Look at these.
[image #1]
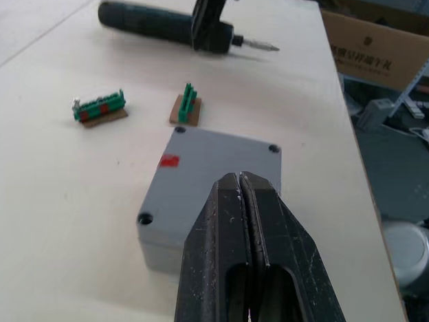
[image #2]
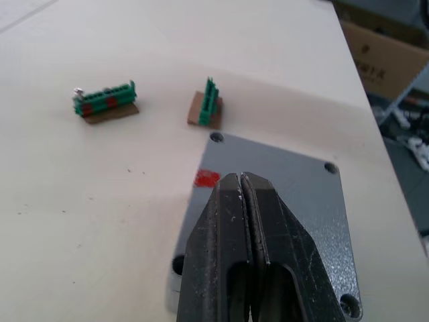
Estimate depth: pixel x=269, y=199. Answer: 7.4 centimeters
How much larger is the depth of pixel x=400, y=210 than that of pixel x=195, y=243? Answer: 14.8 centimeters
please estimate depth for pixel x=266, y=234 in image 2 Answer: 6.3 centimeters
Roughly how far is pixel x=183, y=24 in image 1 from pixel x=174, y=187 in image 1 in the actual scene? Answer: 26.4 centimeters
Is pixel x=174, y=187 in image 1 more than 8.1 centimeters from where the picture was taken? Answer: yes
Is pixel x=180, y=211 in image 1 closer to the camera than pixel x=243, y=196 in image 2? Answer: no
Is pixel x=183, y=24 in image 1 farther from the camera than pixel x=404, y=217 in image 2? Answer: yes
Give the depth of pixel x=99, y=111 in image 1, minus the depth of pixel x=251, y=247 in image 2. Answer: 18.6 centimeters
